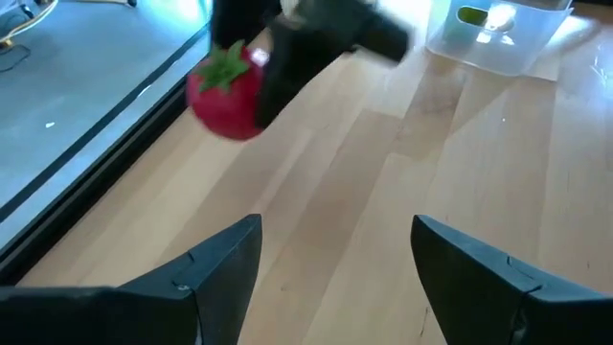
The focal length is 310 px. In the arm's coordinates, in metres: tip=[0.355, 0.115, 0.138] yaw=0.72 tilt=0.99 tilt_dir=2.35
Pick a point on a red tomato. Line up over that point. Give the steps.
Red tomato: at (224, 108)
Going straight down, the gripper lands at: (340, 320)
Error right in the picture ≈ -0.070 m
Error up in the picture ≈ 0.109 m
Picture right, in the arm's axes = (cos(yaw), sin(yaw)) = (cos(0.72), sin(0.72)) = (0.752, 0.659)
Picture up, in the arm's axes = (-sin(yaw), cos(yaw)) = (-0.659, 0.752)
Move = error right × picture right + error up × picture up = -0.070 × (0.752, 0.659) + 0.109 × (-0.659, 0.752) = (-0.124, 0.036) m
New position = tip + move = (0.355, 0.115) + (-0.124, 0.036) = (0.231, 0.151) m
Distance to move = √((-0.124)² + 0.036²) = 0.129 m
Lined up to begin with (within 0.02 m)? 0.129 ≥ 0.02, so no
